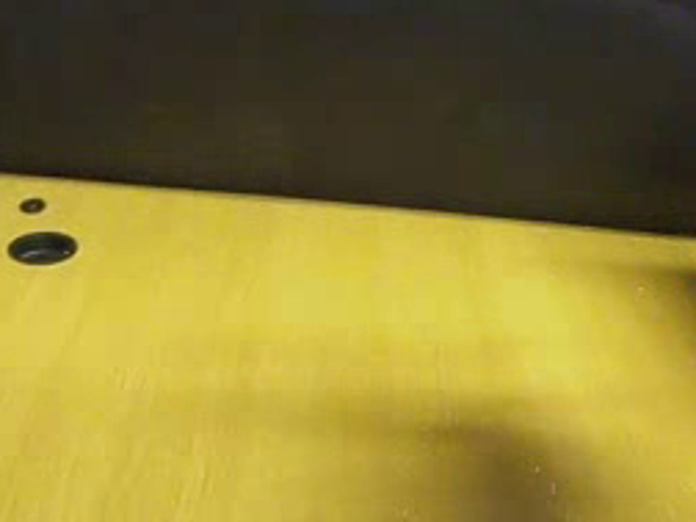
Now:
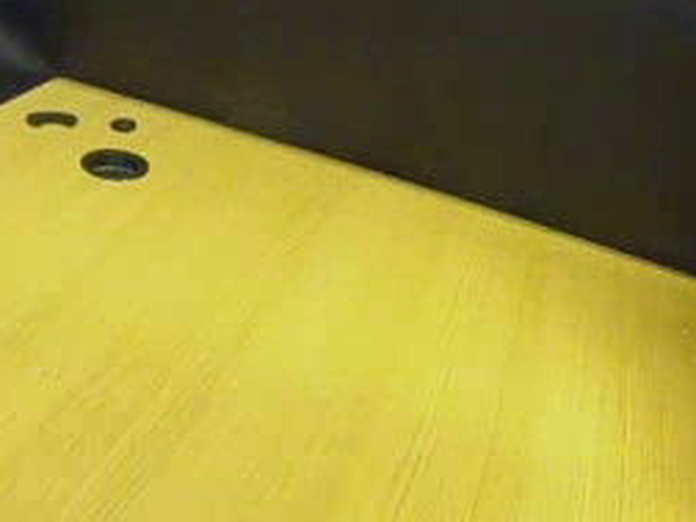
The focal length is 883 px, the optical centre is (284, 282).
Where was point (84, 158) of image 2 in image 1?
[10, 248]
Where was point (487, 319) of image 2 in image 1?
[455, 316]
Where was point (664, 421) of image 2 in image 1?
[647, 372]
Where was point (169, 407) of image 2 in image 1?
[219, 474]
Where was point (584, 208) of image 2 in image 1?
[503, 192]
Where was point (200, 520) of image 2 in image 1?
out of view
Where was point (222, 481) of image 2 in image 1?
out of view
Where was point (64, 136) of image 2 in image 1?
out of view
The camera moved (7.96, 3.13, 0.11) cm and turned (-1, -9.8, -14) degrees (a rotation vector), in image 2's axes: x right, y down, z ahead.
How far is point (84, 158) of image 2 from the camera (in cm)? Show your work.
Match in image 1: (10, 248)
Lens distortion: too large to triangulate
Depth by eye ≈ 70.9 cm
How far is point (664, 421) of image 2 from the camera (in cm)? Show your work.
Match in image 1: (647, 372)
Lens distortion: too large to triangulate
Depth by eye ≈ 54.2 cm
